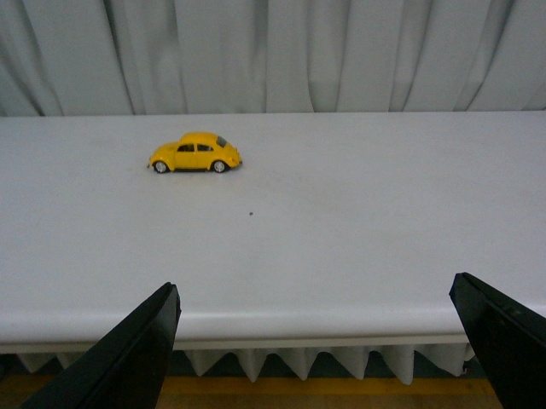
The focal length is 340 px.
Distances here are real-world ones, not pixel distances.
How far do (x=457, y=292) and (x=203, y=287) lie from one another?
24.9 centimetres

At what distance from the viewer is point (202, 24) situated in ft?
1.871

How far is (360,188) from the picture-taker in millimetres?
460

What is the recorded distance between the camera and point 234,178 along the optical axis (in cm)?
48.4

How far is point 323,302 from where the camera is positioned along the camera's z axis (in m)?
0.296

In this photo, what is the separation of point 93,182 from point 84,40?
0.950 feet

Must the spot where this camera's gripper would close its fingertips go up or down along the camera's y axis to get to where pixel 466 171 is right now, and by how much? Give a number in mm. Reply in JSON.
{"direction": "up", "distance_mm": 77}

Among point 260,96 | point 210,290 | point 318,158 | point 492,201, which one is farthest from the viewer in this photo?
point 260,96

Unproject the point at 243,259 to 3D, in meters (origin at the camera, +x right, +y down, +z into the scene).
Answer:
(-0.030, 0.051, 0.343)

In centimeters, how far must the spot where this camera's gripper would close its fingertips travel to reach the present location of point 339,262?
24.6

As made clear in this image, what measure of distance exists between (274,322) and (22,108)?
0.697 m

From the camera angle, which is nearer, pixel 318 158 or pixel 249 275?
pixel 249 275

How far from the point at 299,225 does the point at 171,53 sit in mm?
427

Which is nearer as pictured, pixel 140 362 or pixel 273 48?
pixel 140 362

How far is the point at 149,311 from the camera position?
83 millimetres

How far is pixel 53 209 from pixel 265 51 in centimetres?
42.5

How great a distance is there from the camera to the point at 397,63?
627 millimetres

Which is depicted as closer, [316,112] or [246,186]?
[246,186]

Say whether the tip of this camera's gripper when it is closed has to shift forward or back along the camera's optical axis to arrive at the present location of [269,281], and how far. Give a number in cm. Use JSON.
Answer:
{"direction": "forward", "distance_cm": 21.7}

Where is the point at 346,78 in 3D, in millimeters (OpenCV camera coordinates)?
(138, -245, 638)

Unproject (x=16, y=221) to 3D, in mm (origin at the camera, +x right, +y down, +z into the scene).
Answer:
(-311, 15, 407)

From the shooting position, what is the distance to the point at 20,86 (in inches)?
25.67

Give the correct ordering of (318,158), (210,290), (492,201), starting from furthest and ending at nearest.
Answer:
(318,158), (492,201), (210,290)

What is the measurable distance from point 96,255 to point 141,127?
36.1 cm

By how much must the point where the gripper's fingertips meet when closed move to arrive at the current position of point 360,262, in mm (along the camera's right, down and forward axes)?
(79, 31, 237)

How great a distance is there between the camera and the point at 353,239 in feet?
1.214

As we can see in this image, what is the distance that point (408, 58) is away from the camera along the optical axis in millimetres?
622
